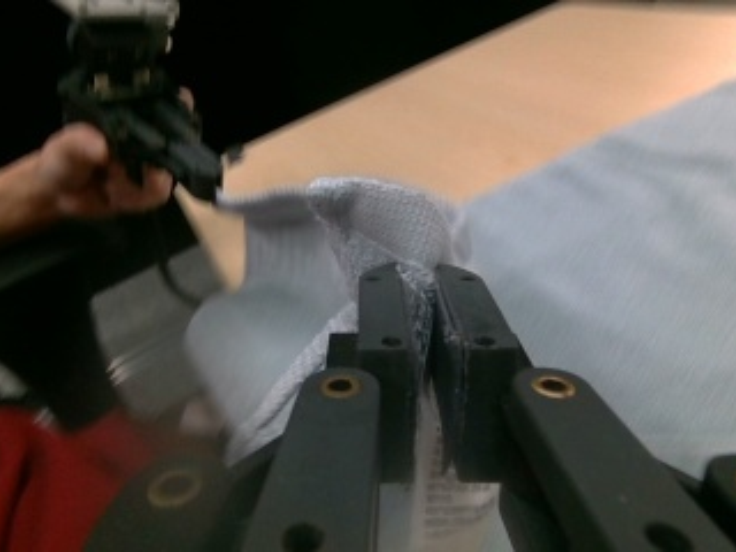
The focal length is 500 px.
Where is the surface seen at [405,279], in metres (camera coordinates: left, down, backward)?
(-0.009, 0.001, -0.117)

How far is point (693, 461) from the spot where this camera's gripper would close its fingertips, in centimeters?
16.8

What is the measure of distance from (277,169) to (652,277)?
1.251 ft

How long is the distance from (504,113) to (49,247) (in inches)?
17.07

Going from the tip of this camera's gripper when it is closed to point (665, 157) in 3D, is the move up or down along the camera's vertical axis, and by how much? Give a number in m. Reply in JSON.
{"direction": "up", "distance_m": 0.093}

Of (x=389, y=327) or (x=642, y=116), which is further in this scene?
(x=642, y=116)

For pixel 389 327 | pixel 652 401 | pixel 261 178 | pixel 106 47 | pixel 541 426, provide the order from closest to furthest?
pixel 541 426 < pixel 389 327 < pixel 652 401 < pixel 106 47 < pixel 261 178

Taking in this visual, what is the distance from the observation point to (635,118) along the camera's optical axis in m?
0.418

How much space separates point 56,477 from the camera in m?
0.287

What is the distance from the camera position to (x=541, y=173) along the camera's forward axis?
39.0cm

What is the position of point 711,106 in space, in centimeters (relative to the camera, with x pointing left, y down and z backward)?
(-27.8, -13.7, -39.8)

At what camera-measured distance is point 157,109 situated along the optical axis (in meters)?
0.339

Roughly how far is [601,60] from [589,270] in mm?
338

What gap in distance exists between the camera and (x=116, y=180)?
0.349m

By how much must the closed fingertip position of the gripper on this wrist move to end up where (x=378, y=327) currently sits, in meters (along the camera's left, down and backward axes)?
(0.008, 0.002, 0.027)

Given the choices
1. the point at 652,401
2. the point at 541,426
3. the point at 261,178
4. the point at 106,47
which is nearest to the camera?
the point at 541,426

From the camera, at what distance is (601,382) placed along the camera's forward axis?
238 mm

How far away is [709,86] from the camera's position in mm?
426

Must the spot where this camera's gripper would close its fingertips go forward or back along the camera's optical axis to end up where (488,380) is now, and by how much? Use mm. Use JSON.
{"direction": "back", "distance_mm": 34}

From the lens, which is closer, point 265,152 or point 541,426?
point 541,426

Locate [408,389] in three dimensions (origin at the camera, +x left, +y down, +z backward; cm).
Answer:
(-0.6, 1.8, -7.8)

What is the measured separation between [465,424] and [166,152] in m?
0.290

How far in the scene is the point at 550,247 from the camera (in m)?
0.321

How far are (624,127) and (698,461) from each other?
29.6 centimetres

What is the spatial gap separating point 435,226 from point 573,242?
0.687 ft

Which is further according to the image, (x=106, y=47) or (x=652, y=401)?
(x=106, y=47)

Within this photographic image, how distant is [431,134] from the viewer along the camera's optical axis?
0.499m
